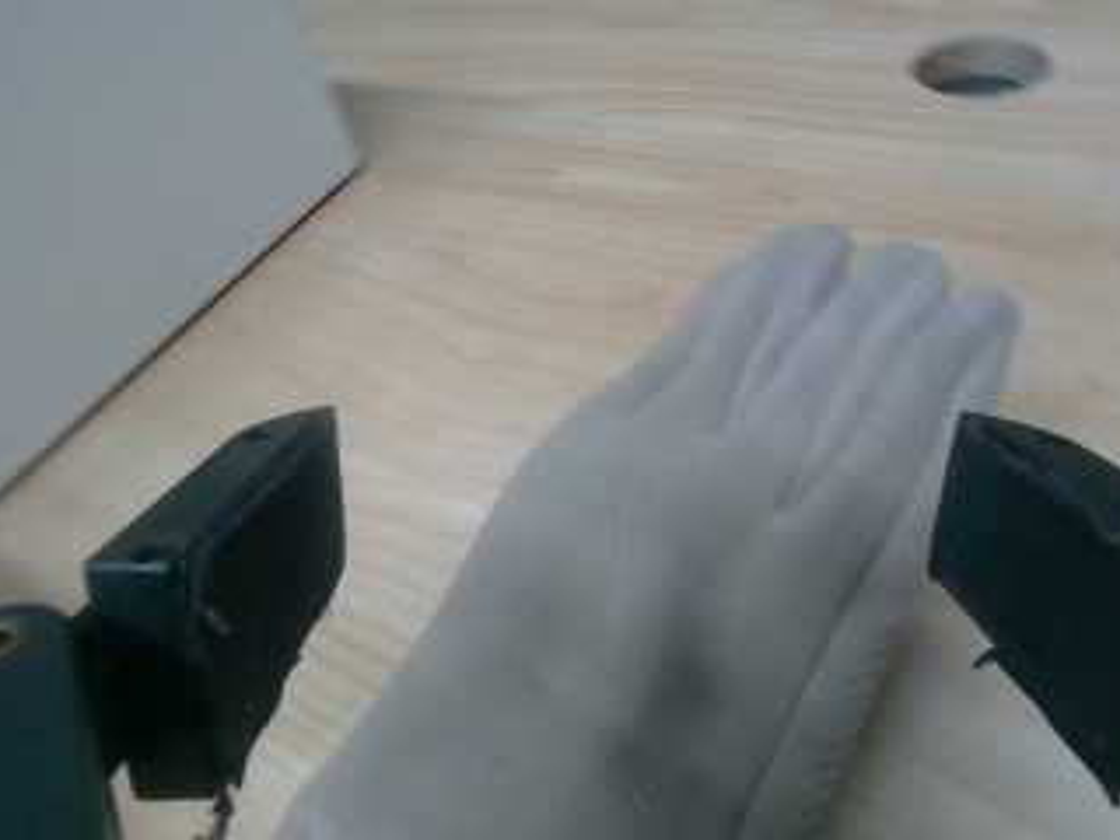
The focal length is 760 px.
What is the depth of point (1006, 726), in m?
0.151
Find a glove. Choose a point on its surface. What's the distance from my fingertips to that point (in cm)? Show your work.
Where the fingertips would meet: at (622, 463), depth ~ 11.2 cm
Glove: at (628, 694), depth ~ 13.0 cm
Ahead = object depth - fingertip depth = 13.0 - 11.2 = 1.8 cm
Right of the fingertips ~ 0.3 cm
Down from the fingertips ~ 4.1 cm
Straight-line distance = sqrt(ahead**2 + right**2 + down**2) = sqrt(1.8**2 + 0.3**2 + 4.1**2) = 4.5 cm
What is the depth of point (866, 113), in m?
0.301
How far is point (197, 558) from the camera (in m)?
0.066
